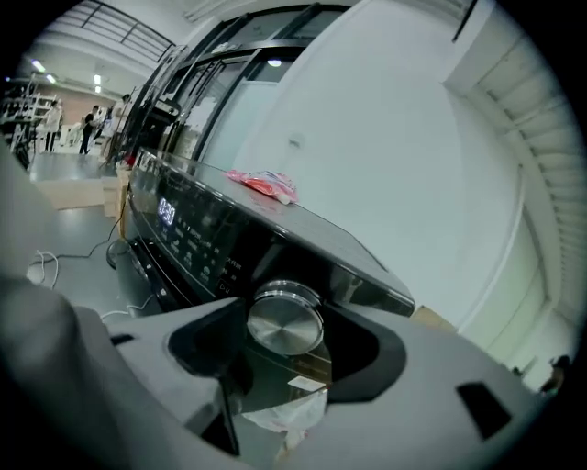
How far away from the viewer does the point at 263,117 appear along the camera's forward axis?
83.1 centimetres

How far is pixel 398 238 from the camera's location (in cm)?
70.0

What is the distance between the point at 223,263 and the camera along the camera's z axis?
0.10 m

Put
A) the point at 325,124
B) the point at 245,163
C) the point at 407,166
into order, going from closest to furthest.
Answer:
the point at 407,166 → the point at 325,124 → the point at 245,163

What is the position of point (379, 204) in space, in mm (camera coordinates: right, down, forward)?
(528, -175, 714)

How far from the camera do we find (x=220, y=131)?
1351 mm

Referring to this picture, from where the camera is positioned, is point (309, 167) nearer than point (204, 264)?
No

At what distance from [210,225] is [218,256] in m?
0.03

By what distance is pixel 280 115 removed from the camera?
2.658ft

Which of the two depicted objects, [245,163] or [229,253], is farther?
[245,163]

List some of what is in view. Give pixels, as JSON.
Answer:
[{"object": "silver dial", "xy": [283, 321]}, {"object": "lit control panel", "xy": [188, 229]}]

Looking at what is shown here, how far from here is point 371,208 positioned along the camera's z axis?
2.404ft

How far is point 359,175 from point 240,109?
1.55 meters

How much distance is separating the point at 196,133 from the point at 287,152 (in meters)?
1.57

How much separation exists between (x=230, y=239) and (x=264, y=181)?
0.902 feet

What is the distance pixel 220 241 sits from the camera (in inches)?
4.12

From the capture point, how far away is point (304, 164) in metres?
0.82

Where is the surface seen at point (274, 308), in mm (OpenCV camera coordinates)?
(-9, 49, 84)
